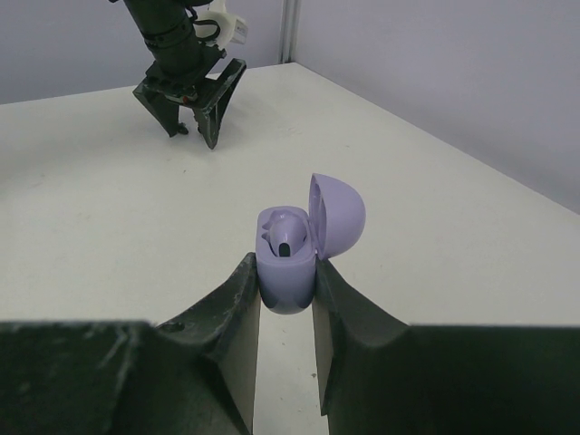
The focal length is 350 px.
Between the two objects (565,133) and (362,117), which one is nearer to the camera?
(565,133)

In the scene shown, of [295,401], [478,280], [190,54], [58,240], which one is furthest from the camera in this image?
[190,54]

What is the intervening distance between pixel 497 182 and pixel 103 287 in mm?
548

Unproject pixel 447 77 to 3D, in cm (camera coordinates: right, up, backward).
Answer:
(27.1, 24.8, -60.9)

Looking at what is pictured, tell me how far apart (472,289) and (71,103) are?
632 mm

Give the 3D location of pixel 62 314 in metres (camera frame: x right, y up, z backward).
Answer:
(-0.189, -0.079, -0.289)

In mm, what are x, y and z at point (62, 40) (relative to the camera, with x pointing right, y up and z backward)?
(-394, 308, -599)

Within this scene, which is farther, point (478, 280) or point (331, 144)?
point (331, 144)

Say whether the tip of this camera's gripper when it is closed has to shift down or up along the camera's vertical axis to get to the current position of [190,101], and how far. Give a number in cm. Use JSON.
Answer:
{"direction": "up", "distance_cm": 16.3}

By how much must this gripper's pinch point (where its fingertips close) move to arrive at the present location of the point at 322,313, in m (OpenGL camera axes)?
(0.011, -0.010, 0.043)

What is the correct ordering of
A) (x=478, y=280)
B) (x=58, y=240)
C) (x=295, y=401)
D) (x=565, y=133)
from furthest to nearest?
1. (x=565, y=133)
2. (x=478, y=280)
3. (x=58, y=240)
4. (x=295, y=401)

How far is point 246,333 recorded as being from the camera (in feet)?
0.302

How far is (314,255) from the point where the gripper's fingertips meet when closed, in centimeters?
3.3

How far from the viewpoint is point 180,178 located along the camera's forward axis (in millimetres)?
447

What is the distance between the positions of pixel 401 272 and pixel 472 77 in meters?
0.398

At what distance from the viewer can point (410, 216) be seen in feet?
1.469

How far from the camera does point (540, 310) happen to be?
35.6cm

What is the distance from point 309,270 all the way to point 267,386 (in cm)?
18.6

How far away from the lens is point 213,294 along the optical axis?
0.100m

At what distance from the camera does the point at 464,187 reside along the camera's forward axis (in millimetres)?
518

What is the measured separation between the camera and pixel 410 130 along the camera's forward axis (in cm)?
64.2

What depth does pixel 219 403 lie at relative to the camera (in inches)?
2.48

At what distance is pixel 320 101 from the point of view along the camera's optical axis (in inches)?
27.02

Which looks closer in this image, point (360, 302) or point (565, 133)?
point (360, 302)

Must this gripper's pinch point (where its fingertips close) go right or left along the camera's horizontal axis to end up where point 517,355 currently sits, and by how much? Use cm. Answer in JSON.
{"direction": "right", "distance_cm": 2.3}

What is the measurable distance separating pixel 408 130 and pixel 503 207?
0.223 metres

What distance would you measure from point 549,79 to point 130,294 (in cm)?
60.7
